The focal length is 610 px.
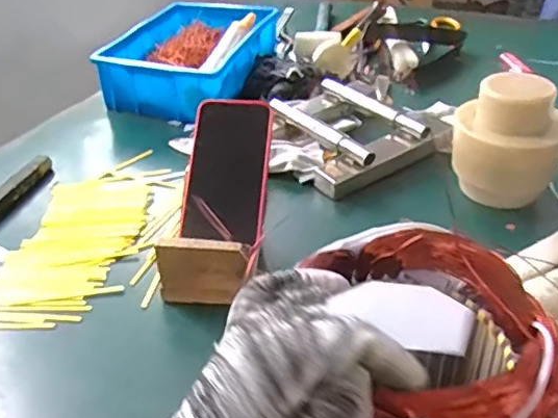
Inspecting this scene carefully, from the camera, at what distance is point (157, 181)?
74.0 cm

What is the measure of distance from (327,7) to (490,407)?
3.563 ft

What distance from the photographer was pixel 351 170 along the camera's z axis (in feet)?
2.322

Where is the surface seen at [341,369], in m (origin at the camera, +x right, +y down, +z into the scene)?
(0.026, 0.066, 0.256)

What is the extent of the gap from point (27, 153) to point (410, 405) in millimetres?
687

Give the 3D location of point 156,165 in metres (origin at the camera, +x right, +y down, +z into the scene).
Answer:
(-0.156, -0.055, 0.774)

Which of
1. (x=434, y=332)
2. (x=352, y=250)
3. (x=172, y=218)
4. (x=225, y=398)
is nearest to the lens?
(x=225, y=398)

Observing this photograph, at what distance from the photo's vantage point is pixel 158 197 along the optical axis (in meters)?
0.712

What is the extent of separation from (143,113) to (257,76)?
18.0 cm

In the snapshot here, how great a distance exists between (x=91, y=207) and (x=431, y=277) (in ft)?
1.427

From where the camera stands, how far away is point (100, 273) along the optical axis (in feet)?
1.973

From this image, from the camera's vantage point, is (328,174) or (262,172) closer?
(262,172)

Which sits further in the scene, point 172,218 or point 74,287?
point 172,218

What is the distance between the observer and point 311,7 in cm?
131.3

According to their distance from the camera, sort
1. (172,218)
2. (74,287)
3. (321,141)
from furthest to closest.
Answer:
(321,141)
(172,218)
(74,287)

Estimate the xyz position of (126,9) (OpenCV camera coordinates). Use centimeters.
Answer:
(-45.1, -59.1, 178.3)

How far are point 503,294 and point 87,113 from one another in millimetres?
728

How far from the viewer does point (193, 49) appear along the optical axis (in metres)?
0.953

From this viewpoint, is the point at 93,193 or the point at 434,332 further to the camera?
the point at 93,193

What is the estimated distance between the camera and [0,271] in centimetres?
59.5

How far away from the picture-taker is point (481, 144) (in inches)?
25.93

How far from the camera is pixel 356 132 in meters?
0.845

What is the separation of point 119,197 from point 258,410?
0.498 m
